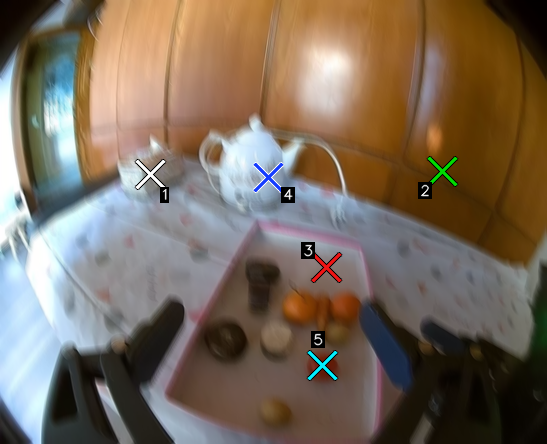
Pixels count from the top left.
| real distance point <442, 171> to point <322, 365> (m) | 0.549 |
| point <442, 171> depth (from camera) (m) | 0.395 |
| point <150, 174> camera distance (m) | 0.445 |
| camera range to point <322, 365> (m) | 0.170 |
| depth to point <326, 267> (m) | 0.323 |
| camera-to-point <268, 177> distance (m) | 0.420 |
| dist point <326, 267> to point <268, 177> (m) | 0.216 |
